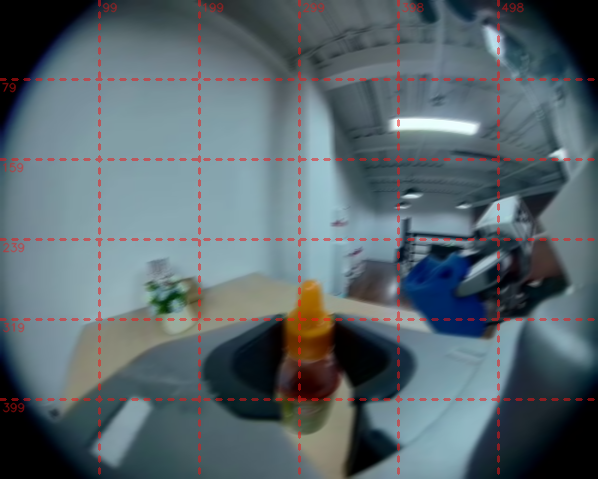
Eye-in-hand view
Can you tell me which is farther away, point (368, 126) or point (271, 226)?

point (368, 126)

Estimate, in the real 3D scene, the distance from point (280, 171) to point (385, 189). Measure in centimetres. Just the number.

457

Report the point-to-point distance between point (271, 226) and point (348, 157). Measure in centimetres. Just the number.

255

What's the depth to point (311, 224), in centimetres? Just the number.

108

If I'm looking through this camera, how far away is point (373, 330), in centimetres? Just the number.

7

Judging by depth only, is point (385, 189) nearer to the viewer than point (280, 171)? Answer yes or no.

No

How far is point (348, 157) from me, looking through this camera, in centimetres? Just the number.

260

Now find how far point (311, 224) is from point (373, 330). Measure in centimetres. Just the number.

103

